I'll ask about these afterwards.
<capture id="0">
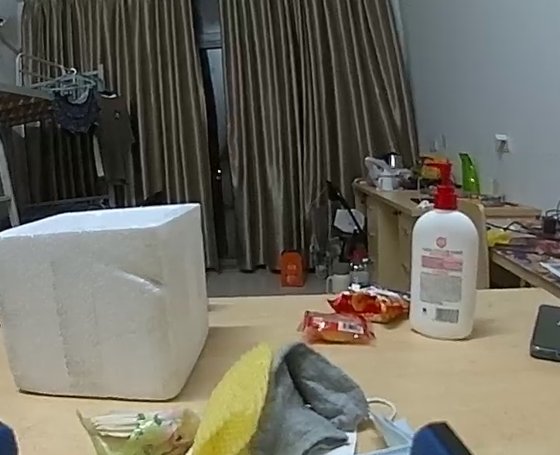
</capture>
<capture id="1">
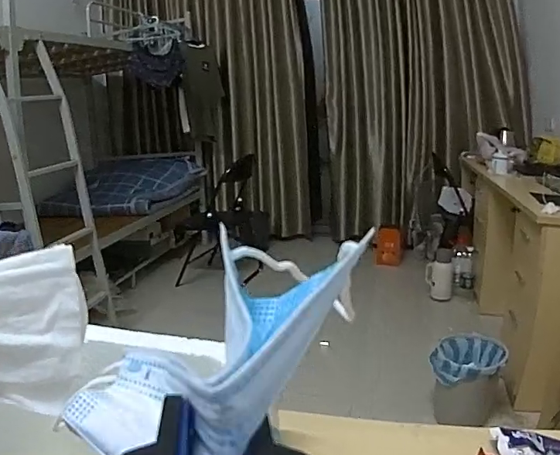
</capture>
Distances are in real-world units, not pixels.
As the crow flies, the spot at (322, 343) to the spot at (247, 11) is 257.7 centimeters.
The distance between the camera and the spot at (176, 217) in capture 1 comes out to 343.6 centimeters.
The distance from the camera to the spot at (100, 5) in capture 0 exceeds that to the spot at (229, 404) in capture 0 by 338.0 centimeters.
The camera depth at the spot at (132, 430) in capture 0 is 28.9 centimeters.
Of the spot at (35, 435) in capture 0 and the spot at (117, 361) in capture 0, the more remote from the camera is the spot at (117, 361) in capture 0.
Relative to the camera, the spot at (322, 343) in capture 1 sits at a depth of 212.2 centimeters.
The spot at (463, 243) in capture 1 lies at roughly 268.1 centimeters from the camera.
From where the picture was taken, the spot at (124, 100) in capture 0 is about 373.0 centimeters away.
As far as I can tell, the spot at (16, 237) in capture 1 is 154.9 centimeters from the camera.
